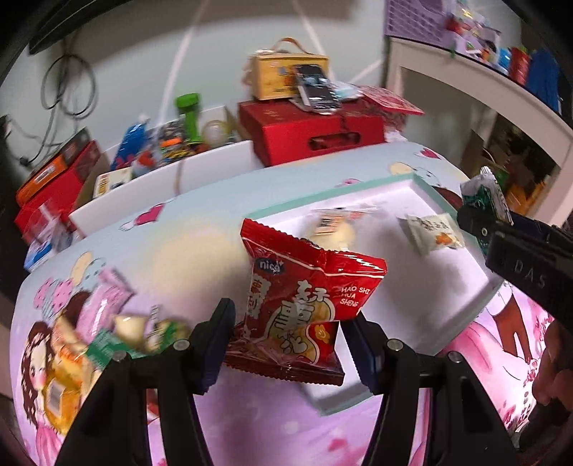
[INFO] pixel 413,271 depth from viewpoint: 23.3 centimeters.
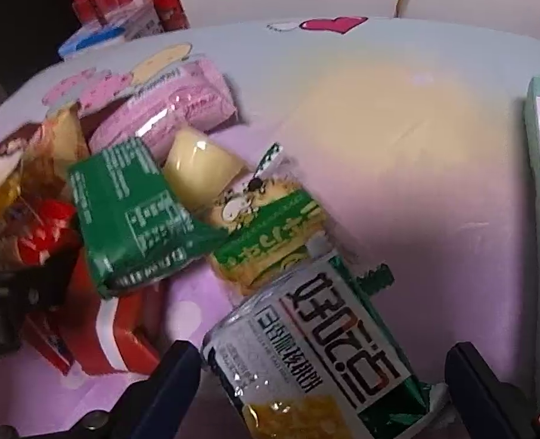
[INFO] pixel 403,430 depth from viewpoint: 8.5 centimeters.
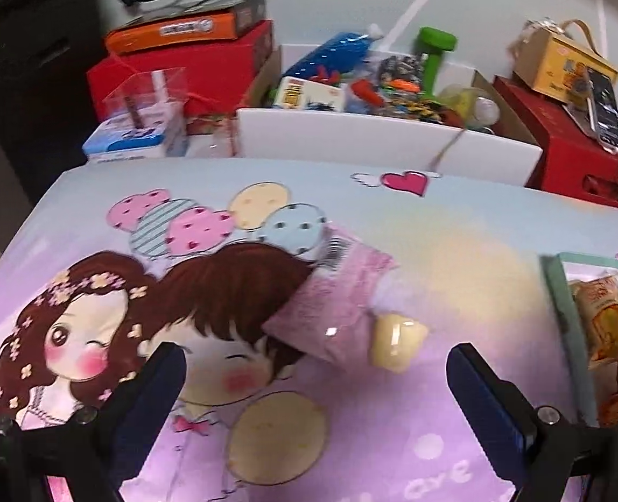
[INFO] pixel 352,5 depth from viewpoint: 50.0 centimeters.
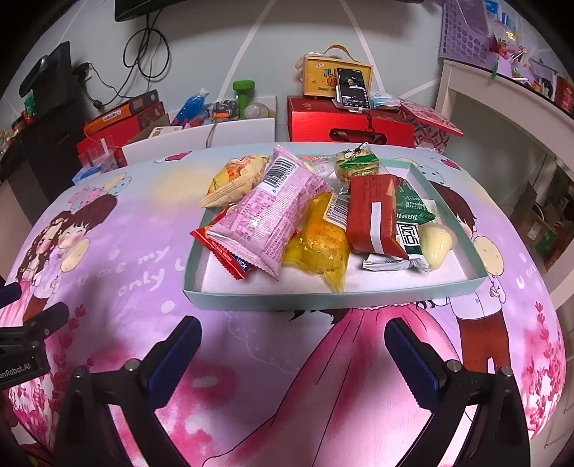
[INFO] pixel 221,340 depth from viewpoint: 16.2 centimeters.
